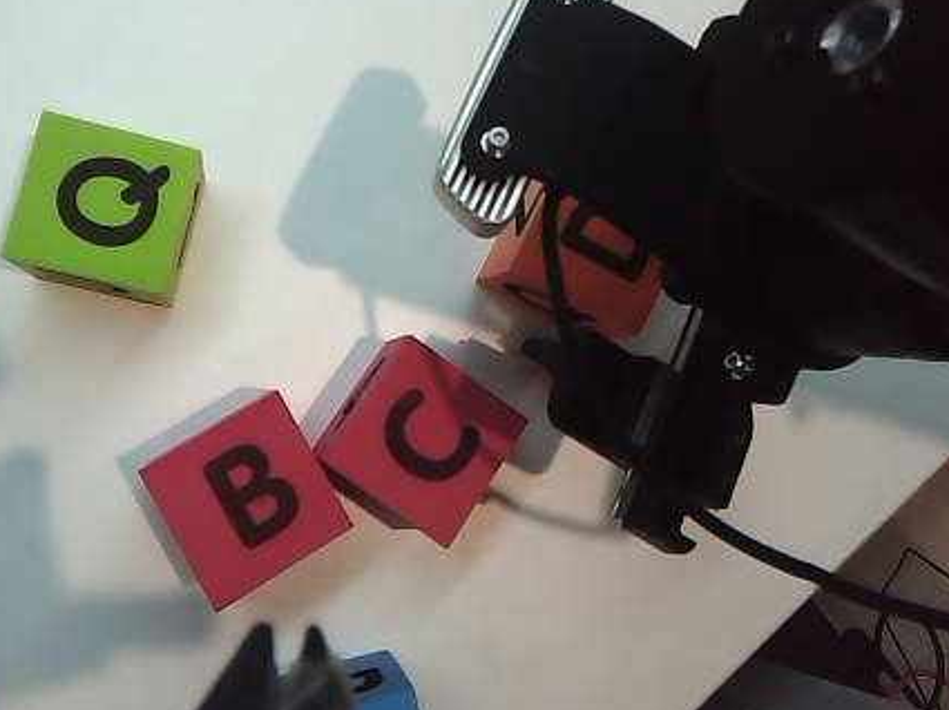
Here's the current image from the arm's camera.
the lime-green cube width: 54 mm.
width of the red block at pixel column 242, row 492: 49 mm.
